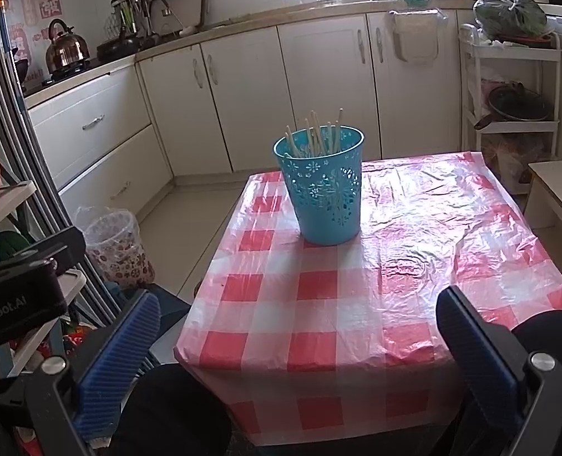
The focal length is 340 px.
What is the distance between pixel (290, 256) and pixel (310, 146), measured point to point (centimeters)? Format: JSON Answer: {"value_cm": 18.0}
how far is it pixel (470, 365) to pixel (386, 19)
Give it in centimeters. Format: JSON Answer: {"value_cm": 135.8}
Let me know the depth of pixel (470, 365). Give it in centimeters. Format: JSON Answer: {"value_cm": 8.8}
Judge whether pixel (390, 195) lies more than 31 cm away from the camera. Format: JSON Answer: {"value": true}
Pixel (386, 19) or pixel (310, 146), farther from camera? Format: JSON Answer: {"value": "pixel (386, 19)"}
